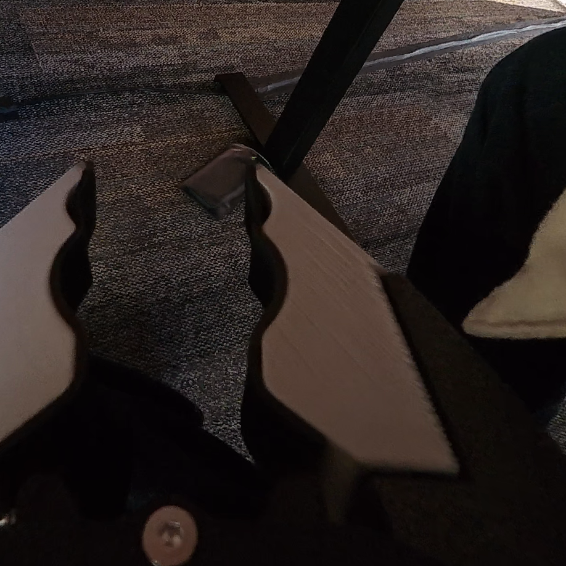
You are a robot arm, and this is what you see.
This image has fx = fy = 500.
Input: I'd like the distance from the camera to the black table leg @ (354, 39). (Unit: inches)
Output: 32.7 in.
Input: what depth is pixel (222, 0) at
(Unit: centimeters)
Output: 138.7 cm.
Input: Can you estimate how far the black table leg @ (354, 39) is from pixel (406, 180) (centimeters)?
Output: 48.6 cm.
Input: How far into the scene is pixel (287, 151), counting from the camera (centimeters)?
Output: 105.1 cm.
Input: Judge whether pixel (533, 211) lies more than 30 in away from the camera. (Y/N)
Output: N.
